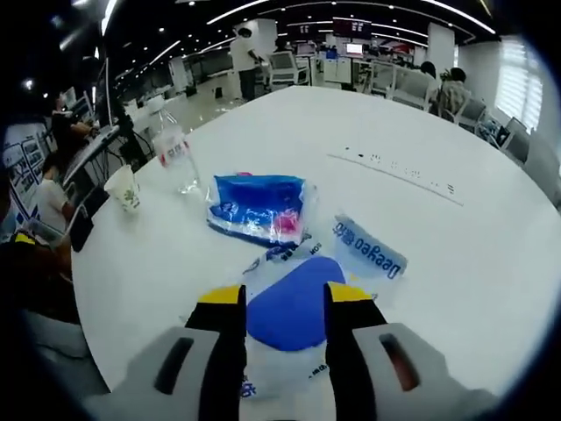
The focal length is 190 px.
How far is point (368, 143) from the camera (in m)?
0.351
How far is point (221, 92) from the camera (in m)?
4.011
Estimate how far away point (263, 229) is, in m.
0.215
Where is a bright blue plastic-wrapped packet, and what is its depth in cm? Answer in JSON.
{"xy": [261, 210], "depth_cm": 22.9}
